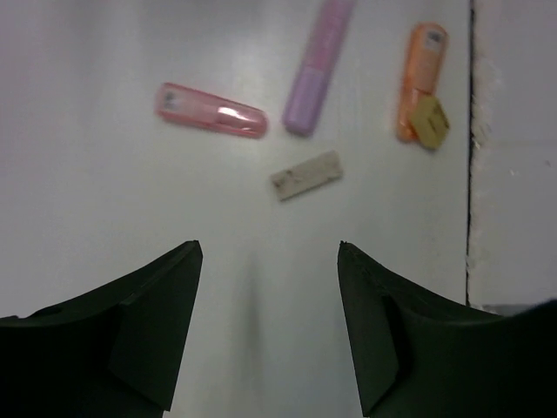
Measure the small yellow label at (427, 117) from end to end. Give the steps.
Actual span ≈ 3.6 cm
Opposite edges: (419, 99), (440, 144)
Span in the image = √((440 - 419)² + (144 - 99)²) = 50 px
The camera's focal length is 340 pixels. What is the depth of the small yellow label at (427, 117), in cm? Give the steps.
Depth = focal length × actual span / span in the image = 340 × 3.6 / 50 = 24.5 cm
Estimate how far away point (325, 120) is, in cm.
26.3
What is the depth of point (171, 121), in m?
0.27
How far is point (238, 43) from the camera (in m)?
0.26
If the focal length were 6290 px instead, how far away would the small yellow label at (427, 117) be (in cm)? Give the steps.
Depth = focal length × actual span / span in the image = 6290 × 3.6 / 50 = 452.9 cm
